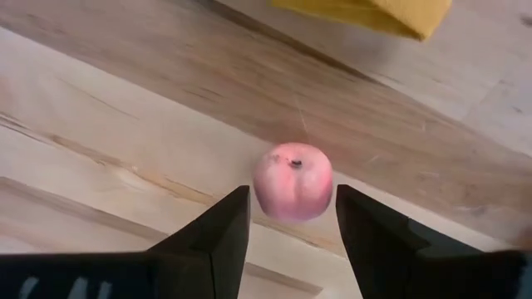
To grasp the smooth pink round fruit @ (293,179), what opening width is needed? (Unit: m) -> 0.028
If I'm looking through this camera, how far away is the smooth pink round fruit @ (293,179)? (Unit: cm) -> 9.4
